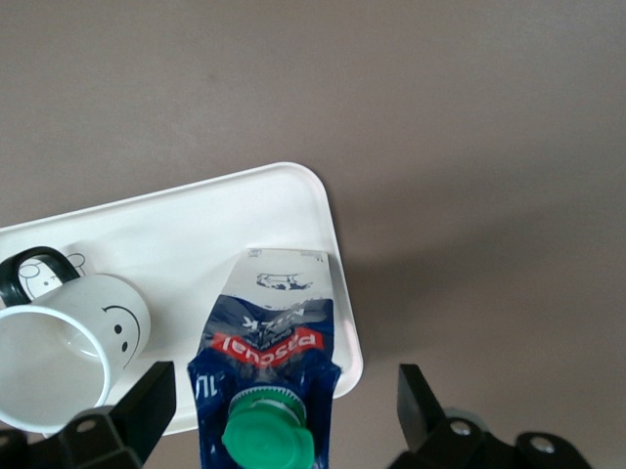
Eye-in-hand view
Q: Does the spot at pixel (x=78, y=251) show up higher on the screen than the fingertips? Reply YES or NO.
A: YES.
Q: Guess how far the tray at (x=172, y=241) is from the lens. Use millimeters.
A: The tray sits about 327 mm away.
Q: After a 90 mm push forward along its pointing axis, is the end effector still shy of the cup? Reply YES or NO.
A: YES.
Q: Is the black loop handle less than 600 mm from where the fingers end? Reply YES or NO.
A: YES.
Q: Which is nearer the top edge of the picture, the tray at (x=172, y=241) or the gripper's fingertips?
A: The tray at (x=172, y=241) is nearer the top of the picture than the gripper's fingertips.
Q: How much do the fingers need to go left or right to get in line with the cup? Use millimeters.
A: 207 mm left.
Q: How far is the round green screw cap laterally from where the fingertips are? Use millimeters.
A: It's 8 mm left.
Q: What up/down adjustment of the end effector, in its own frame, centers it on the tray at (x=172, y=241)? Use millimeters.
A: It's 35 mm up.
